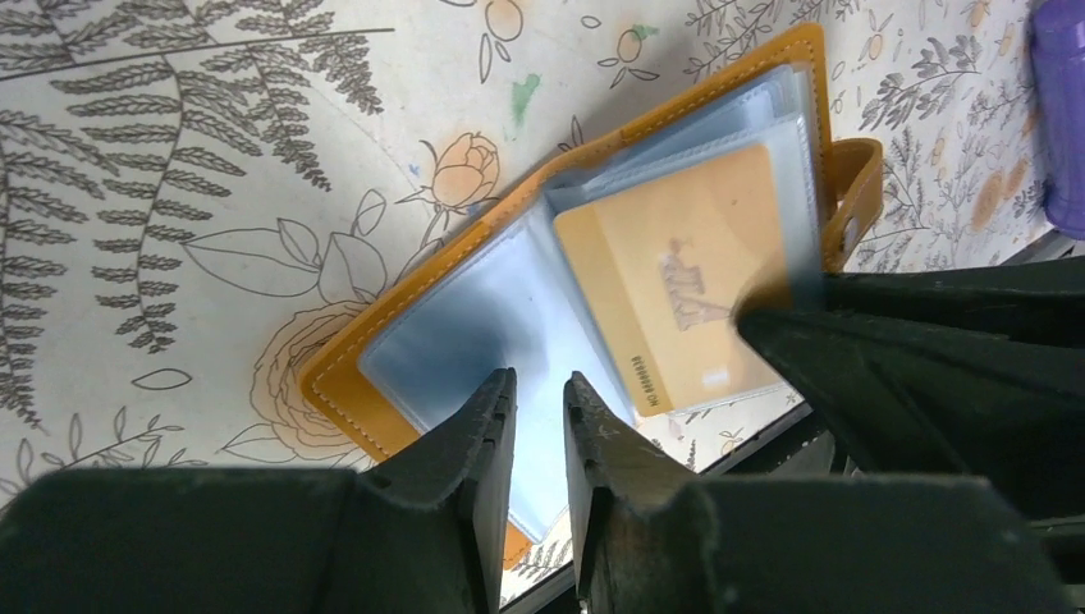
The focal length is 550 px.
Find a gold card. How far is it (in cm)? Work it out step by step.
Location: (672, 246)
Opposite edges: (597, 323), (784, 256)
Apparent size = √((784 - 597)² + (323 - 256)²) = 199 px
Actual size ≈ 5.4 cm
Depth = focal length × actual size / apparent size = 550 × 5.4 / 199 = 14.9 cm
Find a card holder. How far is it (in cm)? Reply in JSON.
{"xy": [344, 395], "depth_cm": 13.0}
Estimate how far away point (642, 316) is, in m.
0.159
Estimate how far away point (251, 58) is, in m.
0.098
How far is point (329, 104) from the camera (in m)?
0.108
